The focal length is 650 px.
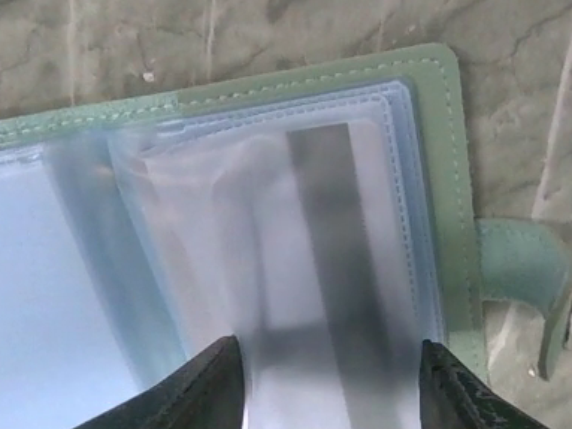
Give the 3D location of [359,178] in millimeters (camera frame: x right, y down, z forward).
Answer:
(16, -8, 141)

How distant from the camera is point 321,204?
0.473 ft

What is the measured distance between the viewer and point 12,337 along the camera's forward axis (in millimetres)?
165

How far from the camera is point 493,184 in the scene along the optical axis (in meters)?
0.146

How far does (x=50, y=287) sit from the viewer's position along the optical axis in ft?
0.522

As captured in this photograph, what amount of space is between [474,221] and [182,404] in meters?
0.081

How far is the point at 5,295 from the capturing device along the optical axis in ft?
0.528

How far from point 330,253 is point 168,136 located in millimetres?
44

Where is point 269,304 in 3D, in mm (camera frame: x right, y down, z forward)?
(-4, 21, 153)

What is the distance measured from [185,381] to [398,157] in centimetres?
6.5

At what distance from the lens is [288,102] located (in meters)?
0.141

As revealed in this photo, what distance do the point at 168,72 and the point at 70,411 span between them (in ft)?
0.300

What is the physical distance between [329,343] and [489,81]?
71 mm

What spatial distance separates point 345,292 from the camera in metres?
0.150

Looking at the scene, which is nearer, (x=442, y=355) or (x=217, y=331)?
(x=442, y=355)

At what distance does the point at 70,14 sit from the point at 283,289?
73 millimetres

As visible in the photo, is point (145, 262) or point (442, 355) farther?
point (145, 262)

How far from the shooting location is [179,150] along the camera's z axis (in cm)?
14.4

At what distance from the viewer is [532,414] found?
16.8 centimetres

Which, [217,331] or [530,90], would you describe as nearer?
[530,90]

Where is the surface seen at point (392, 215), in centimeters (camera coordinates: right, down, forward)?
(2.4, 0.0, 14.4)
